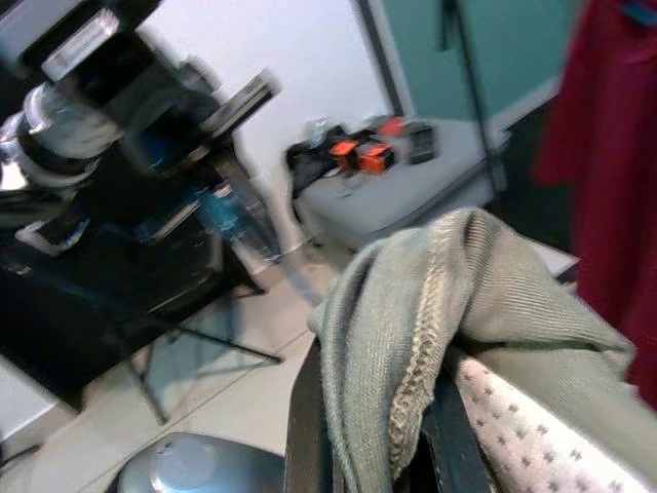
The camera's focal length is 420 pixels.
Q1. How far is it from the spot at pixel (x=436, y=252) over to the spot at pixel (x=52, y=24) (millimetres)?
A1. 190 millimetres.

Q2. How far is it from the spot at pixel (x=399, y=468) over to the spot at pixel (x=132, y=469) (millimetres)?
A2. 360 millimetres.

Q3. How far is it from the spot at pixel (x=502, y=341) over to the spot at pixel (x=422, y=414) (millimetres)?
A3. 32 millimetres.

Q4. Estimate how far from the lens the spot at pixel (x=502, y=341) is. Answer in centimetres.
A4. 8.6 centimetres.

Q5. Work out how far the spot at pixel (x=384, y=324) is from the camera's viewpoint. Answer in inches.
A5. 2.8 inches.

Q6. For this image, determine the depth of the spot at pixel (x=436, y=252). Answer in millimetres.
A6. 80 millimetres.

